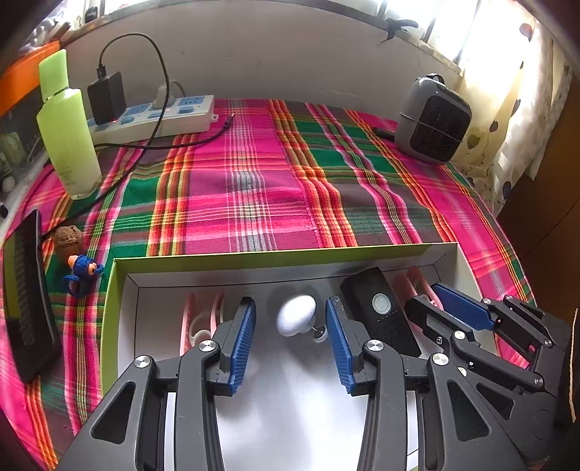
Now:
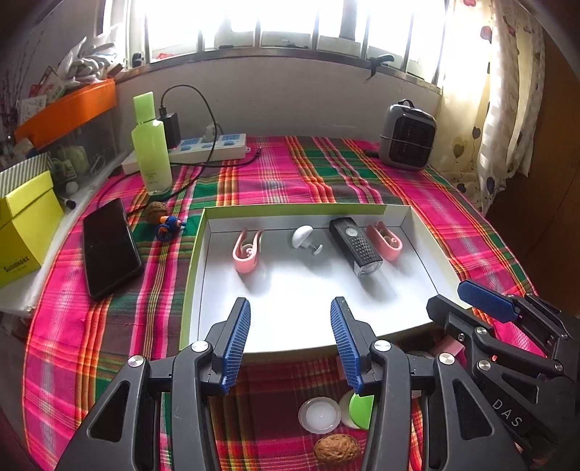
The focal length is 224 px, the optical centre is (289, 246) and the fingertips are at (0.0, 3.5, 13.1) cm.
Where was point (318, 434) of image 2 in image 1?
out of view
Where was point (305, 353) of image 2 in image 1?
out of view
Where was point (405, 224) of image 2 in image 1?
[441, 262]
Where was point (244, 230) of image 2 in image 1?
[193, 297]
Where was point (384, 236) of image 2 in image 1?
[421, 294]
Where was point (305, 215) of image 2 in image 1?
[303, 266]
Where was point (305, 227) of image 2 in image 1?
[304, 302]
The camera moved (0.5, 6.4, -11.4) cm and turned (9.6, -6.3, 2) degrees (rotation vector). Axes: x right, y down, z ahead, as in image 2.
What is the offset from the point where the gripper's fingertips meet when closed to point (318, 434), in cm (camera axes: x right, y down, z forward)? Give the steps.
Match in image 1: out of view, so can't triangulate
Depth by eye ≈ 11.4 cm
Right of the camera ≈ 2.0 cm
Down from the camera ≈ 13.2 cm
From the fingertips = (right, down, depth) - fingertips = (2.0, 13.2, 11.4) - (0.0, 3.5, 13.1) = (2.0, 9.7, -1.7) cm
Between the fingers? no
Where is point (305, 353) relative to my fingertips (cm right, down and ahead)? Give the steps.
Match in image 1: out of view, so can't triangulate
Depth by eye ≈ 13.3 cm
Right of the camera ≈ 1.0 cm
Down from the camera ≈ 6.9 cm
From the fingertips = (right, down, depth) - fingertips = (1.0, 6.9, 13.3) - (0.0, 3.5, 13.1) = (1.0, 3.4, 0.2) cm
Between the fingers? no
